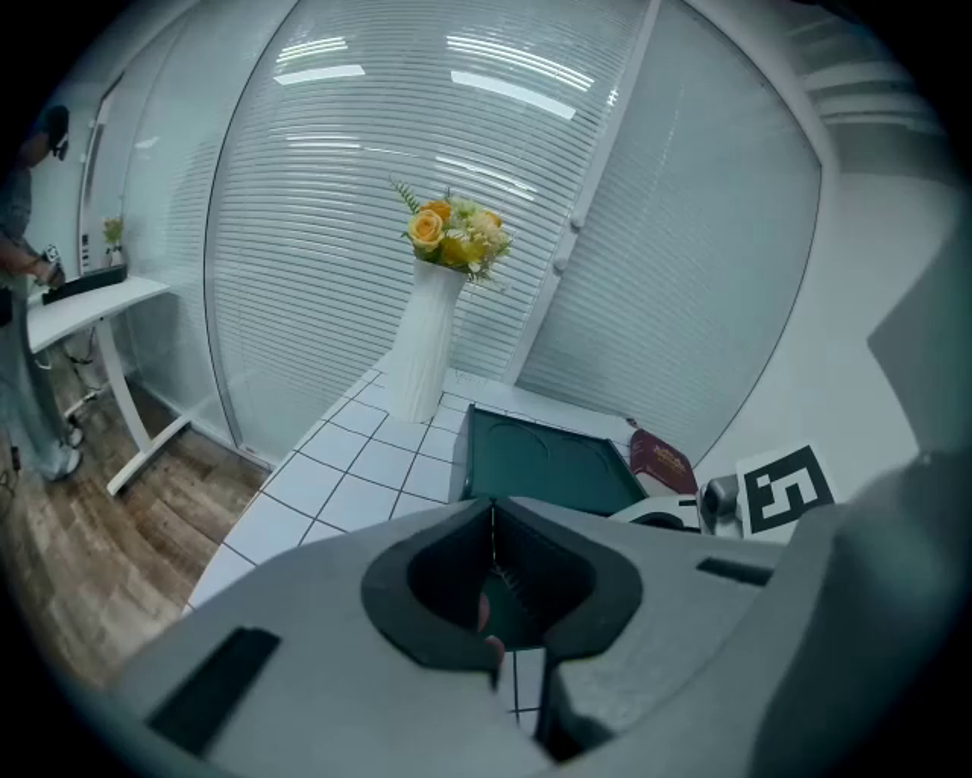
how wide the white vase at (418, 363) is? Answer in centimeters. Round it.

8 cm

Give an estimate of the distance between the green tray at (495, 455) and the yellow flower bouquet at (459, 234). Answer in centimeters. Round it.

24 cm

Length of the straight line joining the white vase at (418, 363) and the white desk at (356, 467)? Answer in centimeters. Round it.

16 cm

